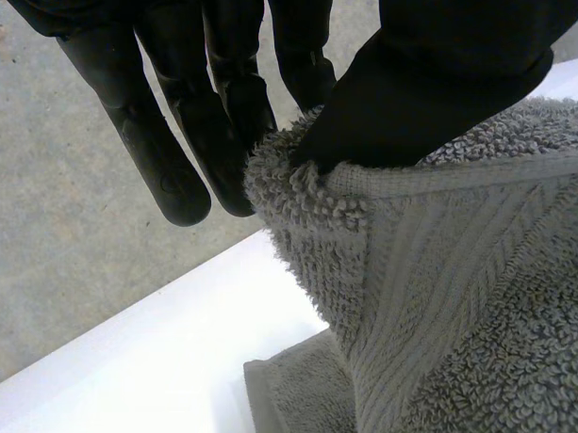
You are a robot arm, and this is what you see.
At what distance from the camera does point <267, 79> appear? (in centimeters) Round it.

61 cm.

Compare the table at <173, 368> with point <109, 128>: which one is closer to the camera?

The table at <173, 368>.

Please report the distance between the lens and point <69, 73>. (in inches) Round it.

20 in.

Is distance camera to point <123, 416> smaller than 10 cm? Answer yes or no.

No.

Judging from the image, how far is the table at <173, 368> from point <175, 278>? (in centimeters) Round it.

27 cm.

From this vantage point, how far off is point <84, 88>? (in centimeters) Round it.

52 cm.

